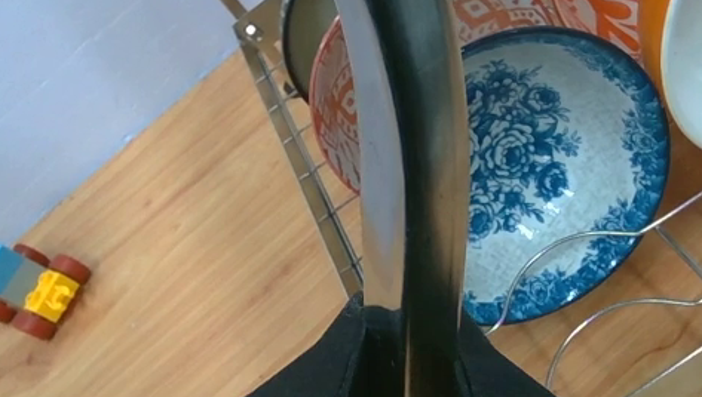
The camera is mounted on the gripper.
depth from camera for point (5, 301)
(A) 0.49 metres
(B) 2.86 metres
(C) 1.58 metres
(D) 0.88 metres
A
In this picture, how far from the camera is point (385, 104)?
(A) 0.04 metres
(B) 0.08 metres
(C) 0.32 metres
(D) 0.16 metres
B
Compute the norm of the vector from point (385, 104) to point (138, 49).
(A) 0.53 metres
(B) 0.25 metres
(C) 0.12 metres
A
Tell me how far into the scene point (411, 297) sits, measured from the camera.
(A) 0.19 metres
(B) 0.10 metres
B
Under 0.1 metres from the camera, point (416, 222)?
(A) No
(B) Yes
B
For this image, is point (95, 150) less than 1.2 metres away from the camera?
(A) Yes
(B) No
A
